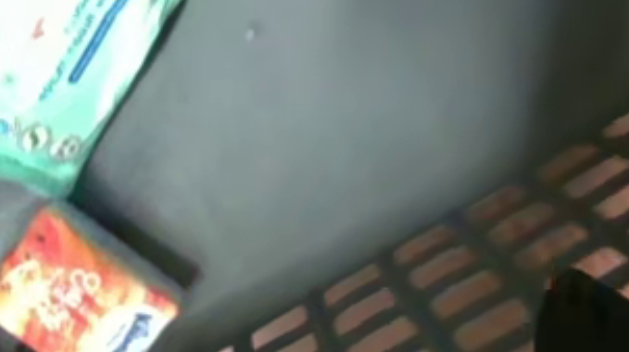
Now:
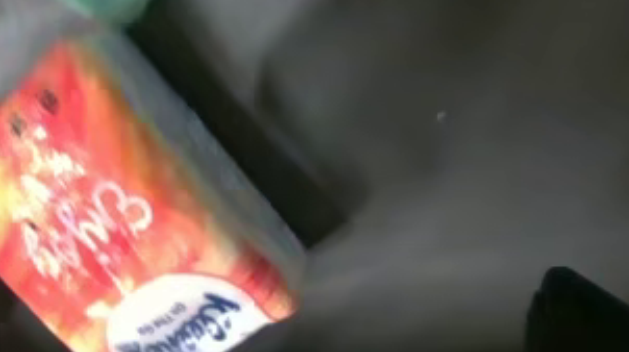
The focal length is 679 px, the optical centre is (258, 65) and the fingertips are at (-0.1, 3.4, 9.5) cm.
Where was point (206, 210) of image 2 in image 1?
[126, 273]
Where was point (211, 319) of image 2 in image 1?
[140, 327]
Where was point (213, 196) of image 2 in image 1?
[128, 267]
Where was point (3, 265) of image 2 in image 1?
[28, 334]
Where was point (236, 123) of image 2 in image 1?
[130, 231]
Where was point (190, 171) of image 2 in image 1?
[114, 257]
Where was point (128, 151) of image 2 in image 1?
[83, 252]
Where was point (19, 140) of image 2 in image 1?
[29, 262]
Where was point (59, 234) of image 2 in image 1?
[56, 304]
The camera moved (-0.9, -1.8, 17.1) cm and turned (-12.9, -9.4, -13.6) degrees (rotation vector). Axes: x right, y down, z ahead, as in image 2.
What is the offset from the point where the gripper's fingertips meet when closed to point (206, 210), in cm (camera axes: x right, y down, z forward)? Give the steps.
Same point in image 1: (126, 273)
Lens distortion: small
Corrected for the turn = (126, 273) rotated by (12.9, 9.4, 13.6) degrees = (216, 91)
Parallax in y = 91 − 210 = -119 px
Pixels from centre = 91 − 65 = 26 px
Depth = (focal length × move down − pixels from centre × move ahead) / parallax = (679 × (-1.8) − 26 × 17.1) / (-119) = (-1222.2 − 444.6) / (-119) = -1666.8 / (-119) = 14.0 cm
Right of the camera = (x − centre x) × depth / focal length = (206 − 258) × 14.0 / 679 = -1.1 cm
Down from the camera = (y − centre y) × depth / focal length = (210 − 65) × 14.0 / 679 = 3.0 cm
From the fingertips = (right, down, depth) − fingertips = (-1.1, 3.0, 14.0) − (-0.1, 3.4, 9.5) = (-1.0, -0.4, 4.5) cm
Is that point where the fingertips would close? no
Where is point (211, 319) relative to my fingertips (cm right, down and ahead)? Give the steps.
Same point in image 1: (140, 327)
Lens distortion: small
Corrected for the turn = (140, 327) rotated by (12.9, 9.4, 13.6) degrees = (219, 141)
Parallax in y = 141 − 319 = -178 px
Pixels from centre = 141 − 65 = 76 px
Depth = (focal length × move down − pixels from centre × move ahead) / parallax = (679 × (-1.8) − 76 × 17.1) / (-178) = (-1222.2 − 1299.6) / (-178) = -2521.8 / (-178) = 14.2 cm
Right of the camera = (x − centre x) × depth / focal length = (211 − 258) × 14.2 / 679 = -1.0 cm
Down from the camera = (y − centre y) × depth / focal length = (319 − 65) × 14.2 / 679 = 5.3 cm
From the fingertips = (right, down, depth) − fingertips = (-1.0, 5.3, 14.2) − (-0.1, 3.4, 9.5) = (-0.9, 1.9, 4.7) cm
Is that point where the fingertips would close? no
